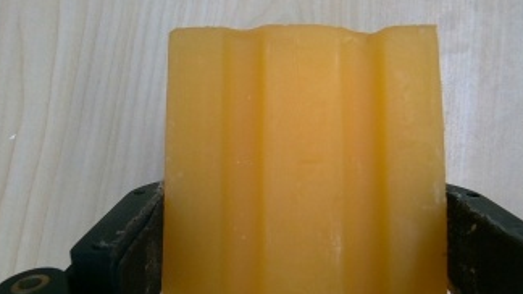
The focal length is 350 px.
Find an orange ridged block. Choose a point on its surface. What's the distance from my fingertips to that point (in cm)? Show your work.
Where the fingertips would meet: at (299, 204), depth: about 11.4 cm
Orange ridged block: at (304, 257), depth: about 7.5 cm
Forward = object depth - fingertip depth = 7.5 - 11.4 = -3.9 cm
Right of the fingertips: about -0.2 cm
Down from the fingertips: about 0.9 cm
Straight-line distance = sqrt(forward^2 + right^2 + down^2) = sqrt((-3.9)^2 + (-0.2)^2 + 0.9^2) = 4.0 cm
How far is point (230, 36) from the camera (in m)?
0.082
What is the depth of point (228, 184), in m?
0.078
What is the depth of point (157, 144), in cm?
17.9
